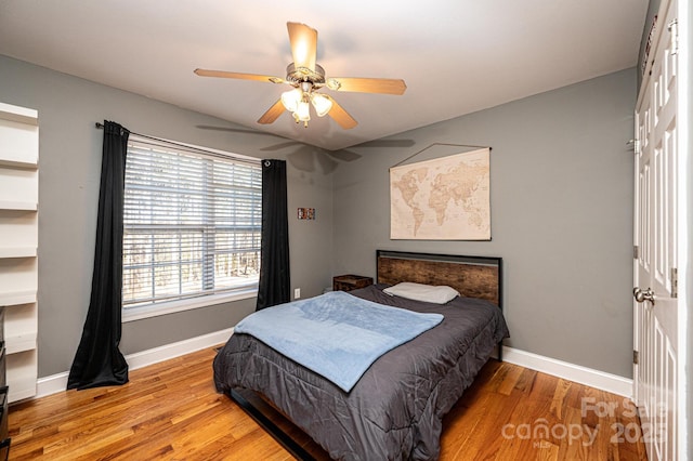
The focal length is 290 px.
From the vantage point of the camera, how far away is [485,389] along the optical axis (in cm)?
235

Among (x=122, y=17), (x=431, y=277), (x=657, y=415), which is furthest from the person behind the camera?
(x=431, y=277)

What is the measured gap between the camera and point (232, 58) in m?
2.13

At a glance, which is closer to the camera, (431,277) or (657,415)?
(657,415)

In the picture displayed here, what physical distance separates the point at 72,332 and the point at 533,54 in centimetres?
419

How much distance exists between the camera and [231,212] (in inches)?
135

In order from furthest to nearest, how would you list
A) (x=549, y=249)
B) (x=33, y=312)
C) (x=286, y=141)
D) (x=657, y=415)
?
(x=286, y=141) → (x=549, y=249) → (x=33, y=312) → (x=657, y=415)

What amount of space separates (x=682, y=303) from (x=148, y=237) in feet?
11.7

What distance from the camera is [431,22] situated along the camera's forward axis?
1754 mm

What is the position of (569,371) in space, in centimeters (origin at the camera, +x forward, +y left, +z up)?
(249, -191, -121)

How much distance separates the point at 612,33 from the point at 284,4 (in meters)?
2.07

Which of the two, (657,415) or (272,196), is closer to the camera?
(657,415)

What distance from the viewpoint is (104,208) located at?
8.09ft

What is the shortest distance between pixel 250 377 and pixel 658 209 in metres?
2.42

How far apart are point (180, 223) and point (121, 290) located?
2.61ft

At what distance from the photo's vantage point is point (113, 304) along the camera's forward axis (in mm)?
2516

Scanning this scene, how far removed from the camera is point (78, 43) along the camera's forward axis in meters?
1.97

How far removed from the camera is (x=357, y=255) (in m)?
4.20

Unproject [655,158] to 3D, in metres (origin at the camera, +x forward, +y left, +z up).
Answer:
(1.44, -1.54, 0.36)

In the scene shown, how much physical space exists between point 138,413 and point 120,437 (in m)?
0.24

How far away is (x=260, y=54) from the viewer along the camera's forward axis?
81.3 inches

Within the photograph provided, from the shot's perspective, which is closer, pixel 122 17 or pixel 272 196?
pixel 122 17

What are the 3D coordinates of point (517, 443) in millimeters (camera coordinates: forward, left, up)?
(1752, -1030, -1286)
